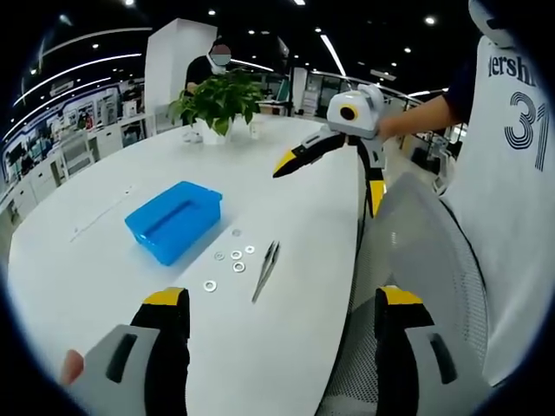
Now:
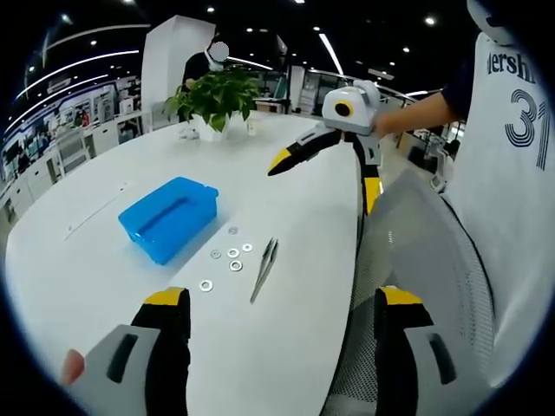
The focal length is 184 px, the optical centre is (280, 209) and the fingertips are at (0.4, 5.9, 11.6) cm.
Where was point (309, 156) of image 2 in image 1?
[313, 159]
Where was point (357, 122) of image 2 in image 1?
[362, 126]
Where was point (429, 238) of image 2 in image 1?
[428, 241]
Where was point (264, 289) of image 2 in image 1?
[266, 290]
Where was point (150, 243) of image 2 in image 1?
[156, 245]
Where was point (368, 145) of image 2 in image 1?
[373, 148]
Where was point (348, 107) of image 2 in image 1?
[353, 111]
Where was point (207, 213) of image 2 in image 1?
[211, 216]
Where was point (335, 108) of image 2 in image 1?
[340, 112]
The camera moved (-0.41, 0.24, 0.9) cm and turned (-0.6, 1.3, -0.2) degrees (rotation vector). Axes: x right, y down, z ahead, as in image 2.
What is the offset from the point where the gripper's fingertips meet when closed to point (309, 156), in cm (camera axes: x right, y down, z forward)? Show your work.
In image 1: (313, 159)
Lens distortion: small
Corrected for the turn = (313, 159) rotated by (0.6, -1.3, 0.2) degrees = (309, 157)
Shift in y = 157 - 156 = 1 px, too small to triangulate
Estimated depth ≈ 28.5 cm
Right of the camera ≈ 4.7 cm
Down from the camera ≈ -8.6 cm
From the fingertips = (right, down, depth) - fingertips = (4.7, -8.6, 28.5) - (0.4, 5.9, 11.6) = (4.3, -14.5, 16.9) cm
Would closing now pinch that exact spot? no
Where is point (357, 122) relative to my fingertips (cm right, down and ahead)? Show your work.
In image 1: (362, 126)
Lens distortion: too large to triangulate
Estimated depth ≈ 22.4 cm
Right of the camera ≈ 11.0 cm
Down from the camera ≈ -12.4 cm
From the fingertips = (right, down, depth) - fingertips = (11.0, -12.4, 22.4) - (0.4, 5.9, 11.6) = (10.6, -18.3, 10.8) cm
Would closing now pinch that exact spot? no
